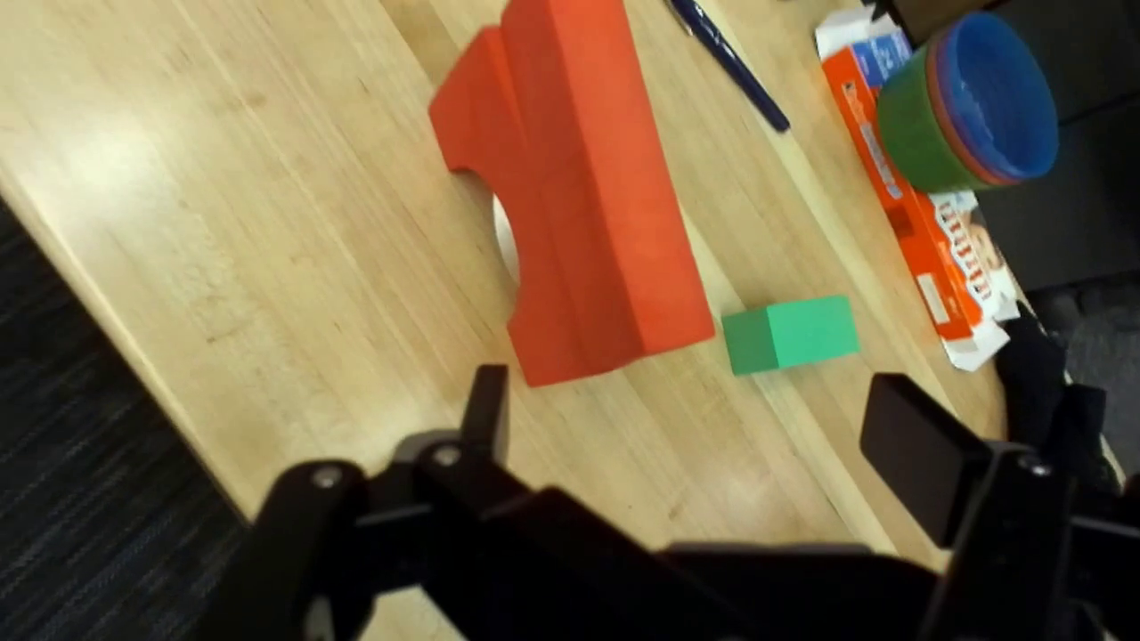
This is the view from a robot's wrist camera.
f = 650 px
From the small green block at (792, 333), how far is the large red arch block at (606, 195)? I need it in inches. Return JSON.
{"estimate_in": 7.6}

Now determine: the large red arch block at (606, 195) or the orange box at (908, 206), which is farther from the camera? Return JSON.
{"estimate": "orange box"}

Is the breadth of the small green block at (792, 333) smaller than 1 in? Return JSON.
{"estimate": false}

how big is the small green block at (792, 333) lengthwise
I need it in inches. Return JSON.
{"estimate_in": 3.3}

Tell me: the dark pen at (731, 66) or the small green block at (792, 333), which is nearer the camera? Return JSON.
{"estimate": "small green block"}

